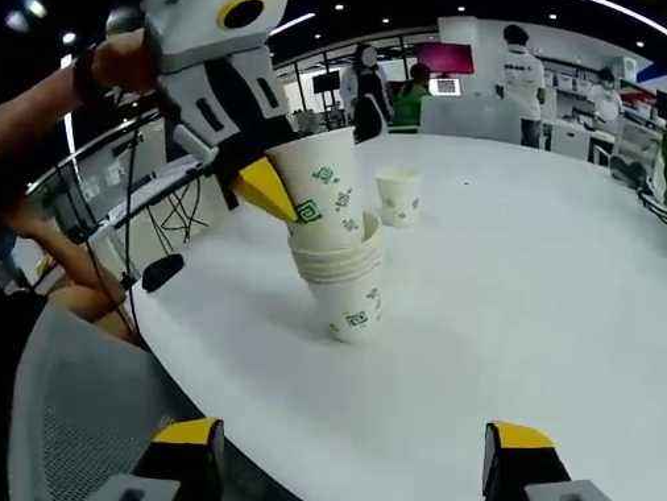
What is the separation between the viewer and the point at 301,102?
15.911ft

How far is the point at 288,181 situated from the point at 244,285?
254mm

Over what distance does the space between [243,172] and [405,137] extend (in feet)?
3.53

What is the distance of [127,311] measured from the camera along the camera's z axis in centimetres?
40.2

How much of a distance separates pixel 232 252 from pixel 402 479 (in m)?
0.44

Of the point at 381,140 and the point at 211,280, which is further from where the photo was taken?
the point at 381,140

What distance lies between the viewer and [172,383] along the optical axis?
0.26m

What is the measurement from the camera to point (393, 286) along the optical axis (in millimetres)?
317

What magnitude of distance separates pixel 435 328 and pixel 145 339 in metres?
0.39

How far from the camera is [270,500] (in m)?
0.14

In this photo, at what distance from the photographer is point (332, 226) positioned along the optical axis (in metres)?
0.18

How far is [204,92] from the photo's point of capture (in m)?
0.14

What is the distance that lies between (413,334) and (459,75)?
3.27 metres

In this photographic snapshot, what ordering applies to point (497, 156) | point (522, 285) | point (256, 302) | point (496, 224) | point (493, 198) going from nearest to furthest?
point (522, 285), point (256, 302), point (496, 224), point (493, 198), point (497, 156)

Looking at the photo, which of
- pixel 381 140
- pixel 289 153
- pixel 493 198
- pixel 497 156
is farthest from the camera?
pixel 381 140

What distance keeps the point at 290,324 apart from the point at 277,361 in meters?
0.05

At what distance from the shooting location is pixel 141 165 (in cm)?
435.9

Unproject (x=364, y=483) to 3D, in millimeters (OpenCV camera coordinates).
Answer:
(19, 162, 143)

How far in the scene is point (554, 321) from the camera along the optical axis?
216 mm

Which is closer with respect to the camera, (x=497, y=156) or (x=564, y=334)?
(x=564, y=334)

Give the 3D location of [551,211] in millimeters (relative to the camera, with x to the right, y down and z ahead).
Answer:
(406, -91, 402)

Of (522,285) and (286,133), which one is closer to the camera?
(286,133)

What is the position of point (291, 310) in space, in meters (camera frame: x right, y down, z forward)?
(-0.049, 0.070, 0.318)
